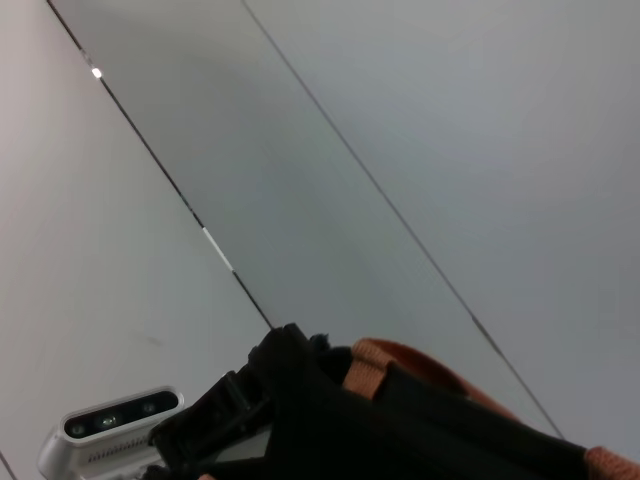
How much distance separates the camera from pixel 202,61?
About 32.3 inches.
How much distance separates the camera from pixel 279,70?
About 27.9 inches.
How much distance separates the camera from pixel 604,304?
About 20.3 inches.
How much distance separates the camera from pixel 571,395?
About 23.1 inches.
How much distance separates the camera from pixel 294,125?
About 28.8 inches.
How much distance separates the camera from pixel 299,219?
About 31.7 inches.
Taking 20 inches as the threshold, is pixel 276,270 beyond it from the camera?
Yes.
